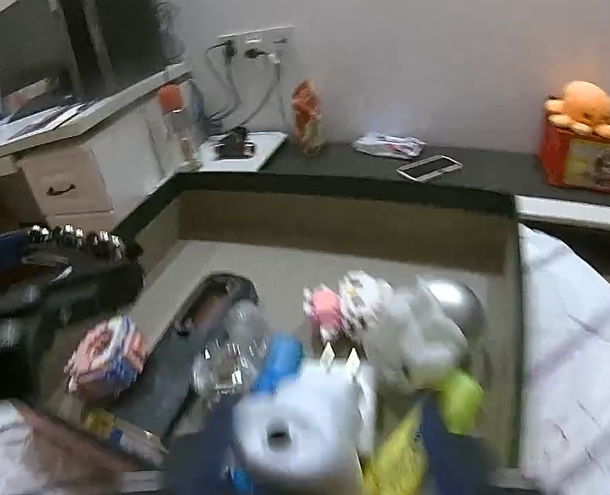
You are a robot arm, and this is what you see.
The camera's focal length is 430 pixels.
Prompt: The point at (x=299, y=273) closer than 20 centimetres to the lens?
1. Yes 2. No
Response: 2. No

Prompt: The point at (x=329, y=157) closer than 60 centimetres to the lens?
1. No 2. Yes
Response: 1. No

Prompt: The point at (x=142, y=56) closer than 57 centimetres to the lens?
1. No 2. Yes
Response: 1. No

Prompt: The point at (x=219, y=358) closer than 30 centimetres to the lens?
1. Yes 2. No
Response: 1. Yes

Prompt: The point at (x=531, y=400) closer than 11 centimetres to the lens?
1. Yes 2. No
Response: 2. No

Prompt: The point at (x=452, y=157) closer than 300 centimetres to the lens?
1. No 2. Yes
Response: 2. Yes

